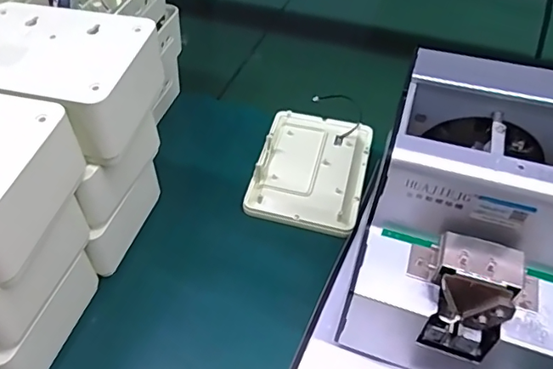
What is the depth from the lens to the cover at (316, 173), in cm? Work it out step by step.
Edges: (257, 160), (364, 183)
Physical span across the line of sight ≈ 10.4 cm
Span in the image = sqrt((364 - 257)^2 + (183 - 160)^2) = 109 px
Focal length ≈ 500 px
Depth = focal length * physical span / span in the image = 500 * 10.4 / 109 = 47.7 cm
